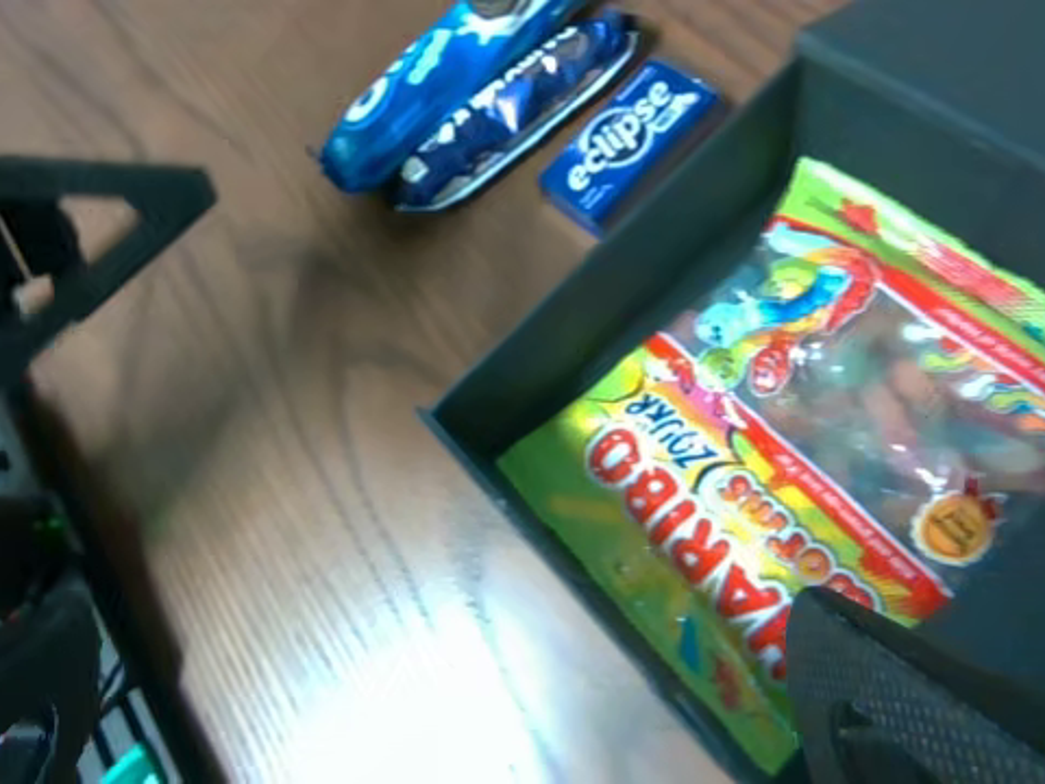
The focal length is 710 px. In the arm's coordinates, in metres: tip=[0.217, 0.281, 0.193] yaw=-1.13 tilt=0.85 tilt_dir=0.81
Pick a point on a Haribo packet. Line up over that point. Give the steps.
Haribo packet: pixel (852, 460)
Going straight down, the gripper lands at: (634, 649)
Gap right in the image ≈ 0.082 m
Gap up in the image ≈ 0.062 m
Image right, in the arm's axes = (cos(yaw), sin(yaw)) = (cos(-1.13), sin(-1.13)) = (0.427, -0.904)
Image up, in the arm's axes = (-sin(yaw), cos(yaw)) = (0.904, 0.427)
Move = gap right × image right + gap up × image up = 0.082 × (0.427, -0.904) + 0.062 × (0.904, 0.427) = (0.091, -0.048) m
Target = tip + move = (0.217, 0.281) + (0.091, -0.048) = (0.308, 0.233) m
Distance to move = √(0.091² + (-0.048)²) = 0.103 m
Lined up before moving (within 0.02 m)? 0.103 ≥ 0.02, so no
